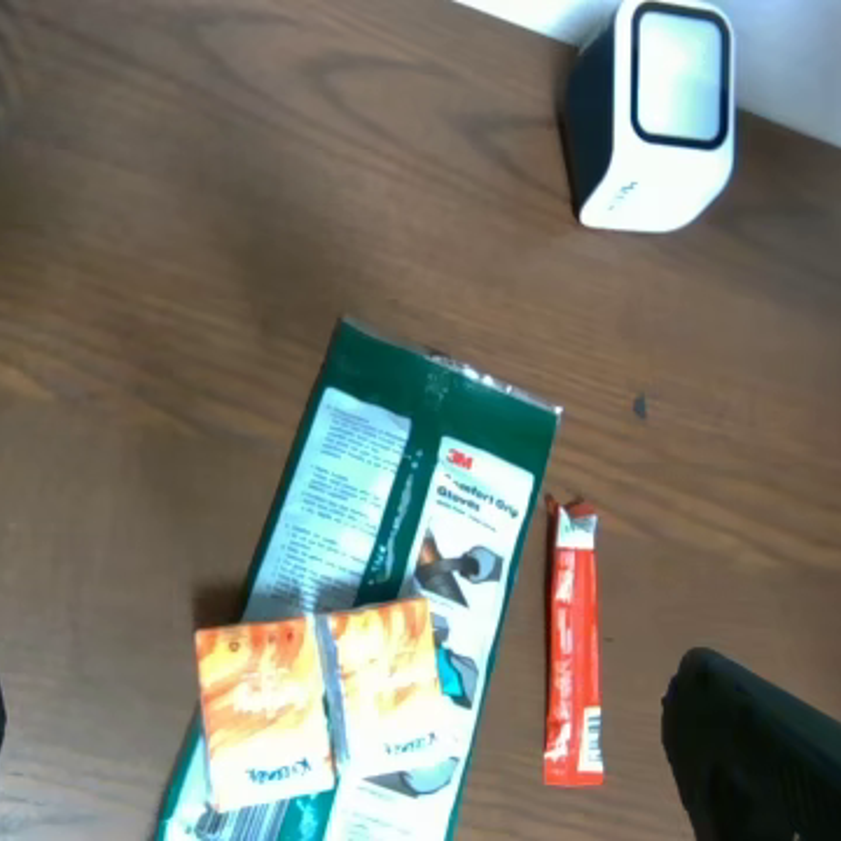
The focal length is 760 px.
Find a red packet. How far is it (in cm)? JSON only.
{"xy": [573, 704], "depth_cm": 39.9}
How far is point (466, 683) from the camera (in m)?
0.387
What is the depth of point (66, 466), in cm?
37.7
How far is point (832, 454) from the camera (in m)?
0.506
